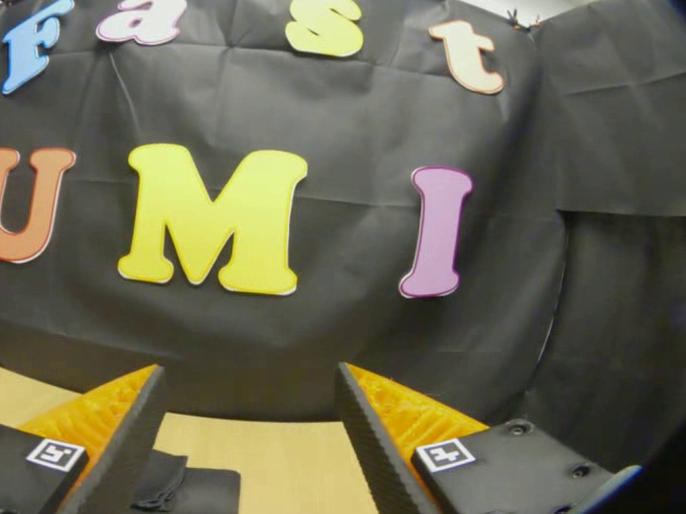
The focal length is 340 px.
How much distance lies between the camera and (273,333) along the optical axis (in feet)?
2.05

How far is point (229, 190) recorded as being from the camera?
0.59 meters

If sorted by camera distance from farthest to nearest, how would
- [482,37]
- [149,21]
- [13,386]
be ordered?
[482,37] > [149,21] > [13,386]

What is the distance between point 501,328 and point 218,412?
0.70 m

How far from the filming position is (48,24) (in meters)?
0.40

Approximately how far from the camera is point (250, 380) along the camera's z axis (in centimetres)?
63.8

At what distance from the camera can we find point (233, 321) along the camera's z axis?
0.60 metres

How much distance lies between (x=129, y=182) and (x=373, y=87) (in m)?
0.58

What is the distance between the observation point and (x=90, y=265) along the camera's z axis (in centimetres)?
53.4

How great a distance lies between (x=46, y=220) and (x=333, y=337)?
0.66 m

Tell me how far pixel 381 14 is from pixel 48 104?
2.927ft

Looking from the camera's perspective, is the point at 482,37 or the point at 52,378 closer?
the point at 52,378

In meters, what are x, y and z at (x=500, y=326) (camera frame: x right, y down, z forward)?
(0.408, 0.197, 0.778)

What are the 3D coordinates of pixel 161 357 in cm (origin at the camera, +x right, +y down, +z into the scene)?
(-34.9, 24.0, 58.2)

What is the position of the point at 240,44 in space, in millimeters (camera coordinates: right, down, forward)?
(-197, -544, 595)

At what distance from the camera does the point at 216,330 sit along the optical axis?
598mm

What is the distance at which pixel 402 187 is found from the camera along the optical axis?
680 millimetres

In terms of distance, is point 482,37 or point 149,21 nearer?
point 149,21

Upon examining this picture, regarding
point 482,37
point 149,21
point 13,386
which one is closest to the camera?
point 13,386

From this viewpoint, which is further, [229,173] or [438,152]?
[438,152]

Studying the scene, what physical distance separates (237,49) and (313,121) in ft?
0.88

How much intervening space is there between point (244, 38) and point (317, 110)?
0.27 meters

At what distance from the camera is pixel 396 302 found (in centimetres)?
69.1
